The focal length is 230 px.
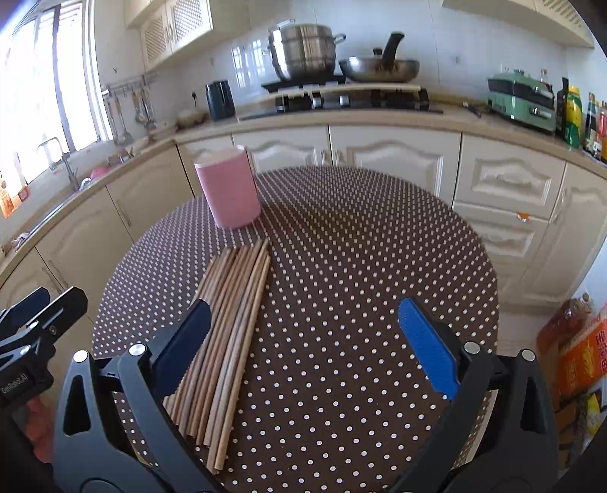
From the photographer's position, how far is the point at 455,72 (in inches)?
29.61

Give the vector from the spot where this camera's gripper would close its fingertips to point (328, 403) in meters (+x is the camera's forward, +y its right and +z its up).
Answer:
(0.012, 0.016, -0.091)

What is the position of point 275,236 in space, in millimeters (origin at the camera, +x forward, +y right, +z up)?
(323, -40, -4)

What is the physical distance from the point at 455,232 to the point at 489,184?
47.7cm

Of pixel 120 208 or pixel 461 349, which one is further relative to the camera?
pixel 120 208

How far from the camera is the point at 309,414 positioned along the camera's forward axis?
0.446 ft

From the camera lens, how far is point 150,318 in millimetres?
225

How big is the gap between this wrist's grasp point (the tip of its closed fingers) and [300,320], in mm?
93

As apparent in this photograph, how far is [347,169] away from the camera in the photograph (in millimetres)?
479

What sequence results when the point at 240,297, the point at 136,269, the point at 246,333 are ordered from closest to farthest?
the point at 246,333
the point at 240,297
the point at 136,269

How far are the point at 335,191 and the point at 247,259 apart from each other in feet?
0.676

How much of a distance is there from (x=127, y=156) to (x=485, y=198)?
1.659 metres

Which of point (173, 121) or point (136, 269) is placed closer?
point (136, 269)

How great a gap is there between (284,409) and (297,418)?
13 millimetres

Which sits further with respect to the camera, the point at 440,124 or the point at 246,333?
the point at 440,124

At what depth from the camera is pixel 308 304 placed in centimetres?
22.4

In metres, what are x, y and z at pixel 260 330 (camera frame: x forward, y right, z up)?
(0.206, -0.042, -0.091)

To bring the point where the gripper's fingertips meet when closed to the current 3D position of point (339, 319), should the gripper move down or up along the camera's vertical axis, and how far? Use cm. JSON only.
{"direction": "down", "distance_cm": 4.3}

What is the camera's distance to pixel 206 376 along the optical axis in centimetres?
16.4

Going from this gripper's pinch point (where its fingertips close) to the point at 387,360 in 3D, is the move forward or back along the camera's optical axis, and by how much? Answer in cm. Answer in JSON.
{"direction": "forward", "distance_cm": 3.3}

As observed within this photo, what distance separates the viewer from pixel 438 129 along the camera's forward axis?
0.532m

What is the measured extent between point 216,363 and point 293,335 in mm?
76

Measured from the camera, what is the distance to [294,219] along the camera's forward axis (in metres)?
0.350

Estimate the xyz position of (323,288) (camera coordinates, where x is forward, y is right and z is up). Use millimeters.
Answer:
(238, 19, -56)

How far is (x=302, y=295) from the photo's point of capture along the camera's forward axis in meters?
0.234

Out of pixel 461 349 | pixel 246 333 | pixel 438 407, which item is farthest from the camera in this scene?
pixel 246 333

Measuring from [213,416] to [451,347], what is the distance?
0.583 feet
